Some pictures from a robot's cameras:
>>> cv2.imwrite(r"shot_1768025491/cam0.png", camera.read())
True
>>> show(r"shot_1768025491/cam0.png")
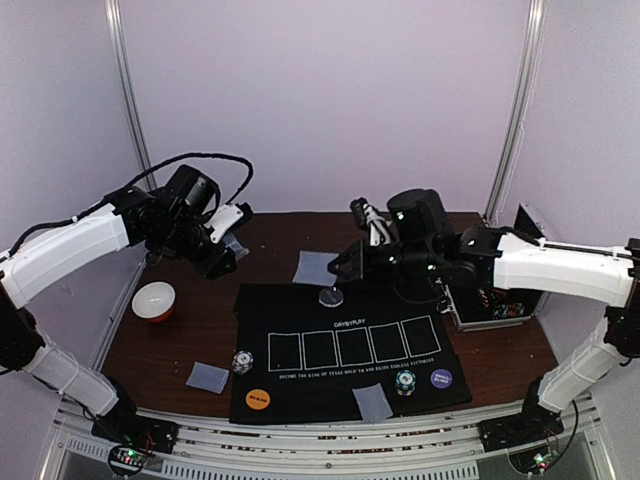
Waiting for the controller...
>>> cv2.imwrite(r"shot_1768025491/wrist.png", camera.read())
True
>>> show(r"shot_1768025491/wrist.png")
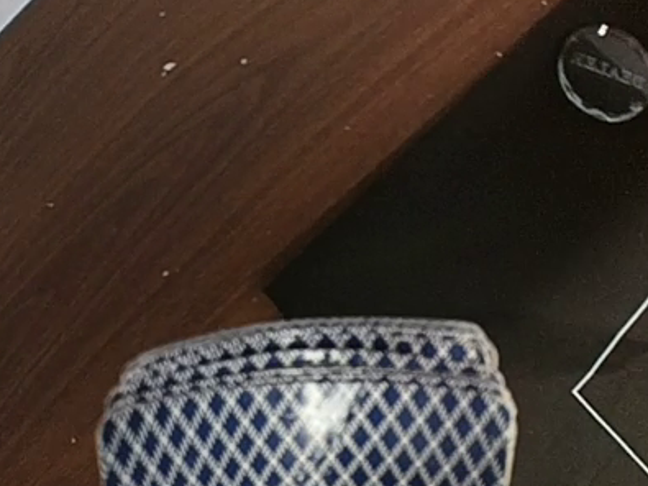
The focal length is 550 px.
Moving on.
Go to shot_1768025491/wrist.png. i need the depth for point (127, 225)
34.0 centimetres
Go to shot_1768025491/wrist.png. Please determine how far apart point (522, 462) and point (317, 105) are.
23.4 centimetres
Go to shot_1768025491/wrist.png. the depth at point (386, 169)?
30.5 centimetres
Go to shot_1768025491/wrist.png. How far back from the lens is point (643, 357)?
25.9 centimetres
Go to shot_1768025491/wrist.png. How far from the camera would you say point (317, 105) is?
32.7 centimetres
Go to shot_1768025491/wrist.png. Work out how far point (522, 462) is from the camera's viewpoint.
26.2 centimetres
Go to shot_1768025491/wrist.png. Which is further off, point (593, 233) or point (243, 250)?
point (243, 250)
